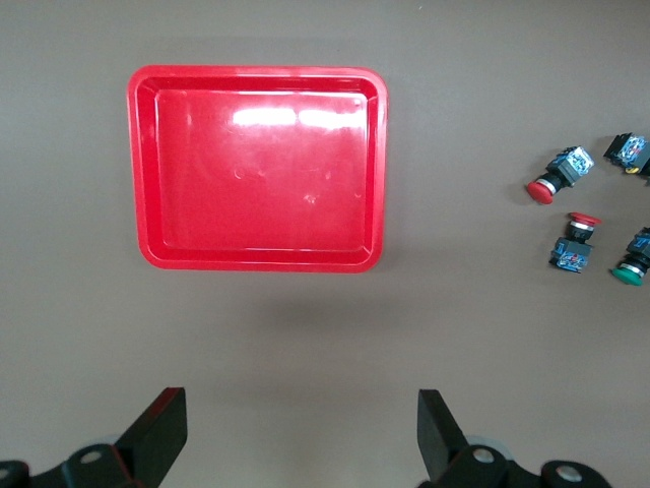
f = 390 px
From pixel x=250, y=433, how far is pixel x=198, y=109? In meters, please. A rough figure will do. 0.49 meters
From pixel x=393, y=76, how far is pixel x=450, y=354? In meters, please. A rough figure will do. 0.40 meters
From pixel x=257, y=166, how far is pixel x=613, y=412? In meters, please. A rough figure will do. 0.66 meters
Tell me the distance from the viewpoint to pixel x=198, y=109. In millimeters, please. 526 millimeters
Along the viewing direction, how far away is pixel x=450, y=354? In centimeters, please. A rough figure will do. 59 centimeters
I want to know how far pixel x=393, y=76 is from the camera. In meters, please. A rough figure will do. 0.52 meters
